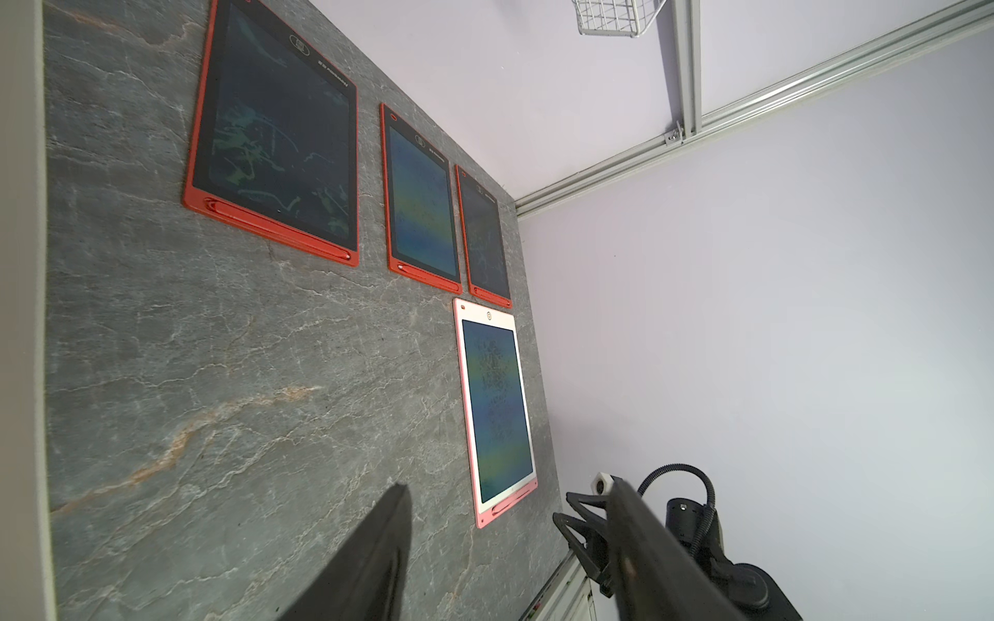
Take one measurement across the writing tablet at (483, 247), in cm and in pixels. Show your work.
True span ≈ 22.4 cm
Edge pixels: (473, 179), (491, 302)
Span in the image = √((491 − 473)² + (302 − 179)²) = 124 px
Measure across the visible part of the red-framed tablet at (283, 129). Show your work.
True span ≈ 15.5 cm
Edge pixels: (194, 117), (357, 140)
Span in the image = √((357 − 194)² + (140 − 117)²) = 165 px
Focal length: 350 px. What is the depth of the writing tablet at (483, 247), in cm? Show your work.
Distance = focal length × true span ÷ span in the image = 350 × 22.4 ÷ 124 = 63.2 cm
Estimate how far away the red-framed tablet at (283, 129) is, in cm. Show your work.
Distance = focal length × true span ÷ span in the image = 350 × 15.5 ÷ 165 = 32.9 cm
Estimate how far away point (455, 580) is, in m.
0.383
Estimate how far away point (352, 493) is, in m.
0.300
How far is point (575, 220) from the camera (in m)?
0.828
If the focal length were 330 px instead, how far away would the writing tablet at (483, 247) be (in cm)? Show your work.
Distance = focal length × true span ÷ span in the image = 330 × 22.4 ÷ 124 = 59.6 cm
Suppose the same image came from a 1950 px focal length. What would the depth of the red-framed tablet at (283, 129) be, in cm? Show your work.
Distance = focal length × true span ÷ span in the image = 1950 × 15.5 ÷ 165 = 183.2 cm
